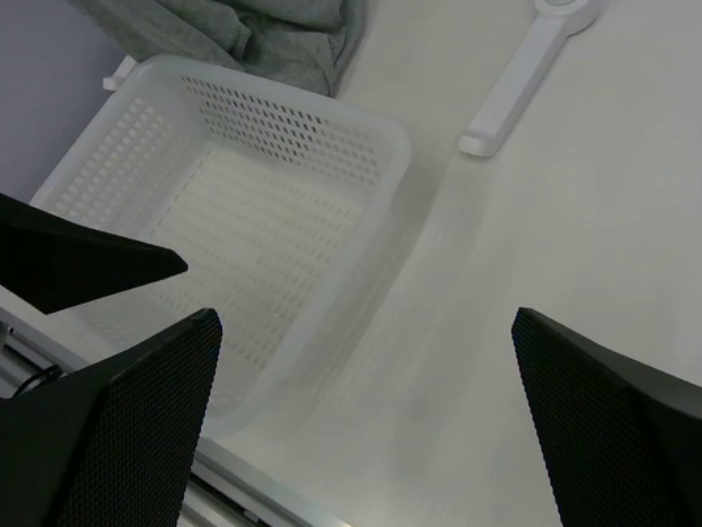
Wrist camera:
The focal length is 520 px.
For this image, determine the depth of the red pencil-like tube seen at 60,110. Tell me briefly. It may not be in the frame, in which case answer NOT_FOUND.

NOT_FOUND

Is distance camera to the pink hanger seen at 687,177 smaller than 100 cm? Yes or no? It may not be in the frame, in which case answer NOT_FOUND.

NOT_FOUND

What's the distance to the surface at 308,475 from the camera position? Tell me briefly.

That's 41.0 cm.

How far back from the lens is the white perforated basket seen at 246,197? Use a full sentence. It may not be in the frame, in which case answer NOT_FOUND.

The camera is 54.9 cm from the white perforated basket seen at 246,197.

